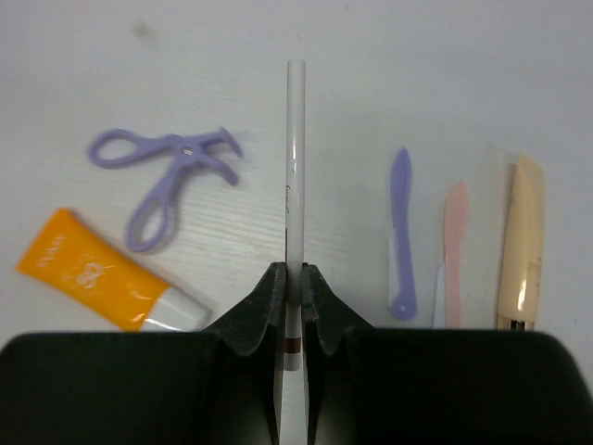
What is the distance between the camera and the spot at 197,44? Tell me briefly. Depth: 247mm.
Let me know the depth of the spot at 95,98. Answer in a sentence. That's 243mm.
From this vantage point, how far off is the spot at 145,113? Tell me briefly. 240mm or so.
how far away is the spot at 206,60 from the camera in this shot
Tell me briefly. Around 245mm.
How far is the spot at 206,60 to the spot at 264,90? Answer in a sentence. That's roughly 46mm.
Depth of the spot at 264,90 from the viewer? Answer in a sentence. It's 240mm away.
